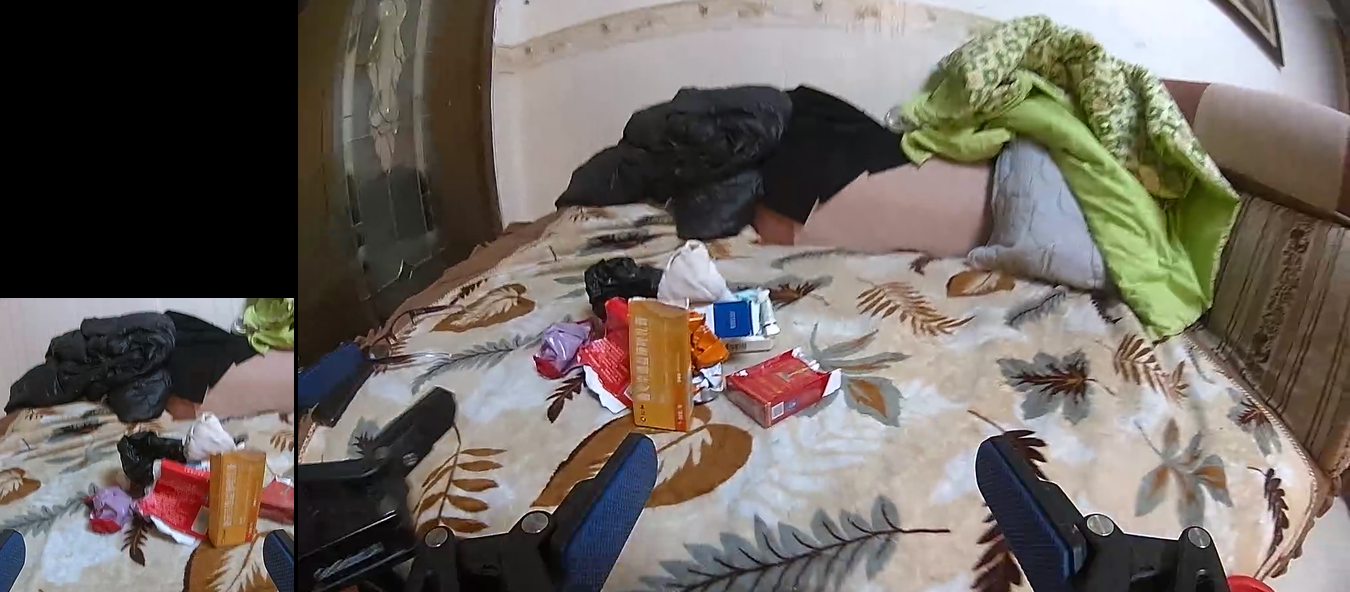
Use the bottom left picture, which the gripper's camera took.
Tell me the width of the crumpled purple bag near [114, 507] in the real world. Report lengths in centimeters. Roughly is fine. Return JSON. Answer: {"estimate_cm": 5}
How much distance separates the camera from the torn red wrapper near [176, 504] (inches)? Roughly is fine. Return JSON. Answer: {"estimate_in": 13}
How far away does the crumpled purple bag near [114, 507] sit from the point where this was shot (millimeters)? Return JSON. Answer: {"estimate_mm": 314}
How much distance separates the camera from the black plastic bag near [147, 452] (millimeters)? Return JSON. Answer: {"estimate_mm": 360}
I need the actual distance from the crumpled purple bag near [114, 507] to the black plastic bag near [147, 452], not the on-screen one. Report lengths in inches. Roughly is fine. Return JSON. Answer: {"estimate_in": 3}
